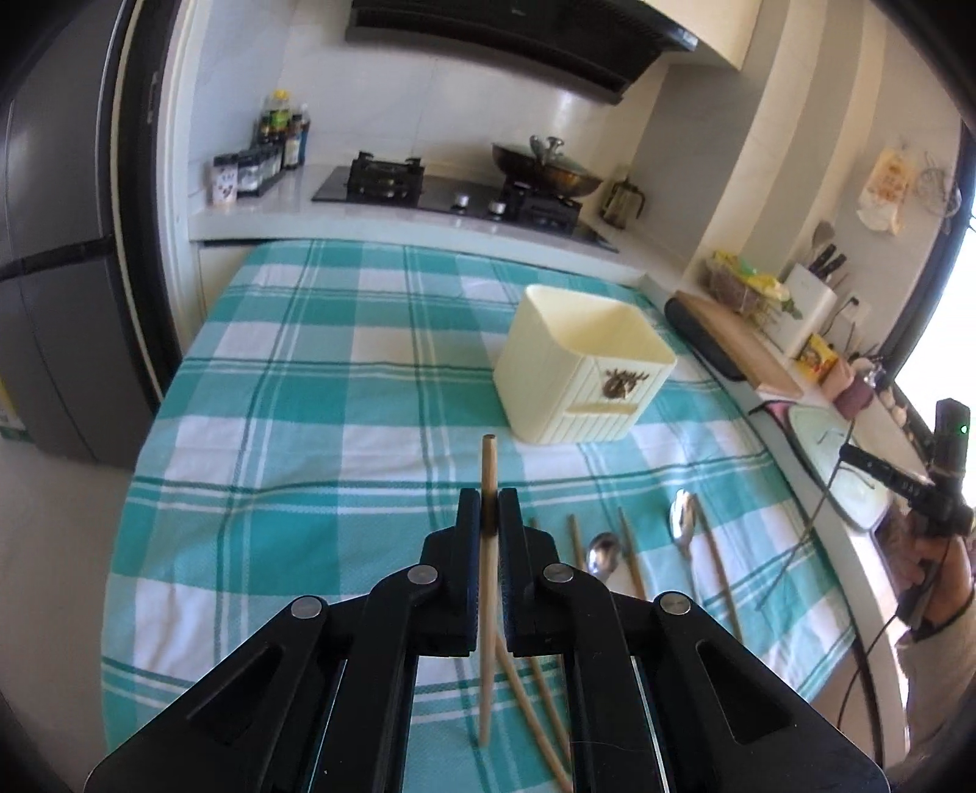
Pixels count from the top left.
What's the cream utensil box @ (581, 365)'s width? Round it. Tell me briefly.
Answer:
18 centimeters or so.
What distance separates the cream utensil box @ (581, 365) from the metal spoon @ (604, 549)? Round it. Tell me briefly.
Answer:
Roughly 17 centimeters.
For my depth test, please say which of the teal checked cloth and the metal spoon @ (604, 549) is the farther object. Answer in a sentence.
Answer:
The teal checked cloth, it's more distant.
